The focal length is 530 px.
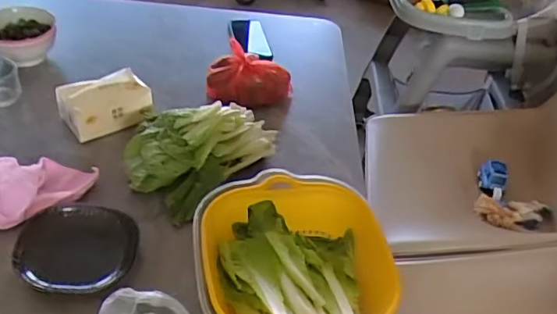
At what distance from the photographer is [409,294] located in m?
1.082

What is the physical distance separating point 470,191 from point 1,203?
1241 mm

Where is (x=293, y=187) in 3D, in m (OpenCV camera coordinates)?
(0.020, 0.041, 0.713)

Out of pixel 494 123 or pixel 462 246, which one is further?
pixel 494 123

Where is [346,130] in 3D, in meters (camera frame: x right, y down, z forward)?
(0.128, -0.050, 0.994)

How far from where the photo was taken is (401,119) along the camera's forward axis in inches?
58.23

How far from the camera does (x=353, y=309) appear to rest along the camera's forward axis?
630 mm

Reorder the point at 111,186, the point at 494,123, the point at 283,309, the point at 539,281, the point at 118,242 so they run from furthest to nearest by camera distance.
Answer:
the point at 494,123, the point at 539,281, the point at 111,186, the point at 118,242, the point at 283,309

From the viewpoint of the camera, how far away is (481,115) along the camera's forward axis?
1.439 meters

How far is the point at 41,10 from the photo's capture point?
99.9 cm

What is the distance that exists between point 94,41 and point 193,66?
0.656 feet

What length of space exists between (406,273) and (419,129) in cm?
50.0

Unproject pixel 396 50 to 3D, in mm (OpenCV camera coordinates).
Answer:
(446, -402, 2001)

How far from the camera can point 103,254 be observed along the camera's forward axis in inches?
28.18

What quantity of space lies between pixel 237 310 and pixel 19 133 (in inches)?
19.54

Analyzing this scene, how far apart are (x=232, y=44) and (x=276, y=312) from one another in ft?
1.821

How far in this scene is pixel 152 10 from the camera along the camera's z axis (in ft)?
3.814

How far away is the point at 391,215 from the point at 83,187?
98.8cm

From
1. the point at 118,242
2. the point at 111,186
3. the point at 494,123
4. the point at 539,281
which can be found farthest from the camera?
the point at 494,123

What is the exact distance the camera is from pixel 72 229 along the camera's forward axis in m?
0.710

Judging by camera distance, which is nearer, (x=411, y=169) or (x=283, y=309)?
(x=283, y=309)

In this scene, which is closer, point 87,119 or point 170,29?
point 87,119

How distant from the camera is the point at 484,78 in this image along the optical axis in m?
1.926
